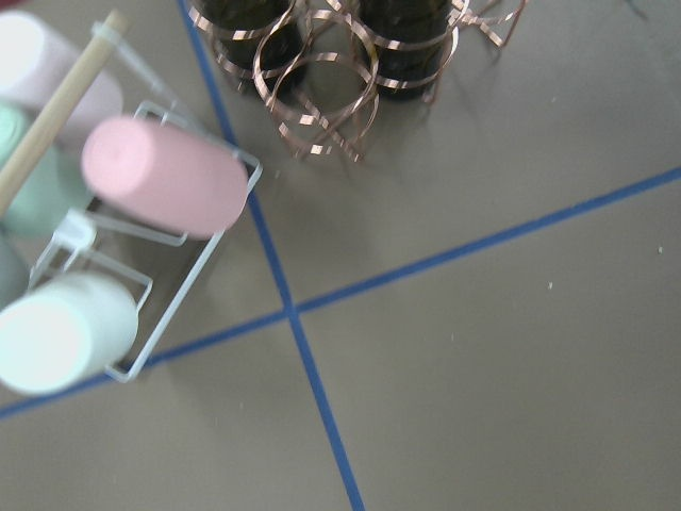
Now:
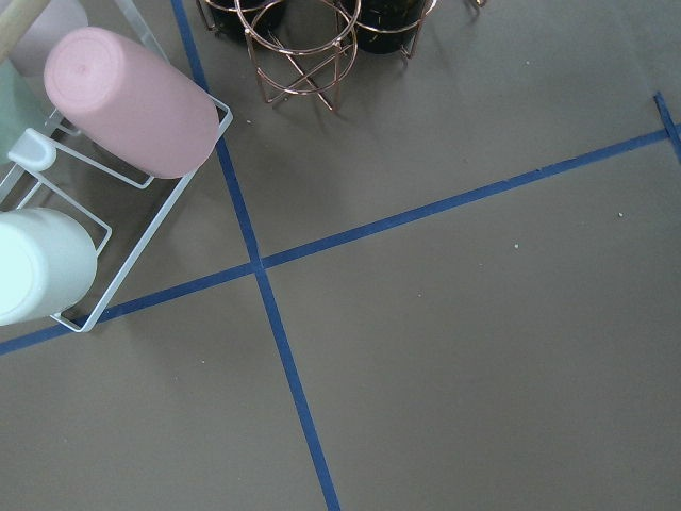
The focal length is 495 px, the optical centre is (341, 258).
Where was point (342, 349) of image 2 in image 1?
[373, 395]
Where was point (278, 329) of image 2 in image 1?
[310, 375]
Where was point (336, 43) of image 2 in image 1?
[356, 105]
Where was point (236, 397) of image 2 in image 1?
[272, 443]
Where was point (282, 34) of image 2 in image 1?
[305, 88]
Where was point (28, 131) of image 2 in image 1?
[70, 211]
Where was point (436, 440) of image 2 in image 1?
[471, 486]
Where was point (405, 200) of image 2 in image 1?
[433, 244]
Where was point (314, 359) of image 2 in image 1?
[346, 404]
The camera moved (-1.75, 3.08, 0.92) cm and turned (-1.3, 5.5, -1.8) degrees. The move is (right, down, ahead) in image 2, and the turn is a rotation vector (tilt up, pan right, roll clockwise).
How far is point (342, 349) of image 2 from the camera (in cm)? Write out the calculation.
Match in image 1: (373, 395)
Lens distortion: small
Without the rotation = (373, 395) rotated by (1.3, -5.5, 1.8) degrees = (321, 383)
Disparity in y = 383 - 349 = 34 px
Pixels from centre = 383 - 258 = 125 px
Depth = (focal length · move down - pixels from centre · move ahead) / disparity = (495 · 3.08 - 125 · 0.92) / 34 = (1524.6 - 115) / 34 = 1409.6 / 34 = 41.5 cm
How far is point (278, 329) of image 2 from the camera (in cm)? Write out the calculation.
Match in image 1: (310, 375)
Lens distortion: small
Without the rotation = (310, 375) rotated by (1.3, -5.5, 1.8) degrees = (259, 363)
Disparity in y = 363 - 329 = 34 px
Pixels from centre = 363 - 258 = 105 px
Depth = (focal length · move down - pixels from centre · move ahead) / disparity = (495 · 3.08 - 105 · 0.92) / 34 = (1524.6 - 96.6) / 34 = 1428 / 34 = 42.0 cm
